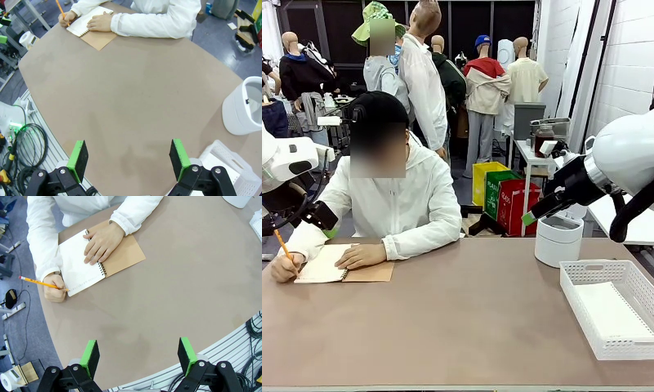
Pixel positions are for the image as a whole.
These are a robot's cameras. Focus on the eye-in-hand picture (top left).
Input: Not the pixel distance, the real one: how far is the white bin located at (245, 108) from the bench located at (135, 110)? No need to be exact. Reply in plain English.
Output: approx 308 mm
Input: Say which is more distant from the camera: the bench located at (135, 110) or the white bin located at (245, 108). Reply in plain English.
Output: The bench is more distant.
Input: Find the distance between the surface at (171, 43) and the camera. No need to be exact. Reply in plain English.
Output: Depth: 512 mm.
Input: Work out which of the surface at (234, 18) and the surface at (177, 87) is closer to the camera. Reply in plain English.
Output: The surface at (177, 87) is nearer.
